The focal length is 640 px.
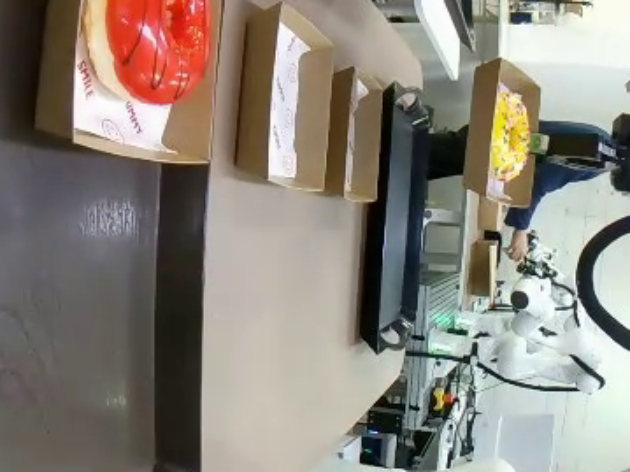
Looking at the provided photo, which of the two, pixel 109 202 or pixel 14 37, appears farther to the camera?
pixel 109 202

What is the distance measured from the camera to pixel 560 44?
13.890 feet

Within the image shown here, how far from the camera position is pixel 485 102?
60.5 centimetres

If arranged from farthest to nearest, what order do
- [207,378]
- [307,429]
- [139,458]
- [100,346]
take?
[307,429], [207,378], [139,458], [100,346]

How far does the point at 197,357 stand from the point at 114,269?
0.281 ft

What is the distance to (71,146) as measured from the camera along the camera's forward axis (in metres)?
0.31

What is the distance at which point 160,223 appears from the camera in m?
0.40

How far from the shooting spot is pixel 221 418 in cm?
50.0

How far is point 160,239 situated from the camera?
1.301 feet

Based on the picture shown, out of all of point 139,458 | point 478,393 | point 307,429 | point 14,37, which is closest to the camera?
point 14,37

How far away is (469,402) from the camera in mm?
2885

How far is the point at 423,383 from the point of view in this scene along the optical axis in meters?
2.52

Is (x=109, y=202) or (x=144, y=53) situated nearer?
(x=144, y=53)

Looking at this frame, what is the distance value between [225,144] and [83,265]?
0.604 feet

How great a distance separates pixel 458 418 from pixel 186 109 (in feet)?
8.89

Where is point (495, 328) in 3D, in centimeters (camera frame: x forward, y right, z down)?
(298.1, 87.8, 44.6)

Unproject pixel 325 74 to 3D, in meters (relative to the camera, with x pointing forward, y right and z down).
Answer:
(0.597, 0.008, -0.155)

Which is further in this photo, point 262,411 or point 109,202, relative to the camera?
point 262,411

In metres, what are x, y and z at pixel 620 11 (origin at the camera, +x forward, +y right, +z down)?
(4.031, 2.148, -1.675)

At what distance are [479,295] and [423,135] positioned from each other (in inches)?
64.47

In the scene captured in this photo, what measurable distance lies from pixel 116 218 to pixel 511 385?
8.557 feet

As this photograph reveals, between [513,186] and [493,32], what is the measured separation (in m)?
3.73

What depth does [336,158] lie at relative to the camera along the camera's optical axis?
66.6 centimetres
